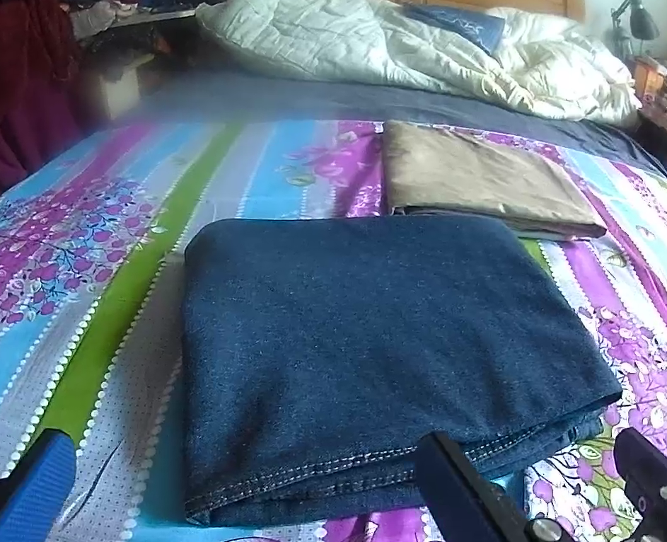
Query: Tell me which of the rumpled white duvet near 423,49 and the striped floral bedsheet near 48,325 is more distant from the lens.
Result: My answer is the rumpled white duvet.
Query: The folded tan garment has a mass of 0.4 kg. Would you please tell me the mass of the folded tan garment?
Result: 0.4 kg
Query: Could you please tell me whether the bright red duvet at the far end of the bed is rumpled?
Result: It's rumpled, but whitish, not red.
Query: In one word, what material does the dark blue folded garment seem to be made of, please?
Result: Denim
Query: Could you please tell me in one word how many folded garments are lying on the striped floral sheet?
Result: Two
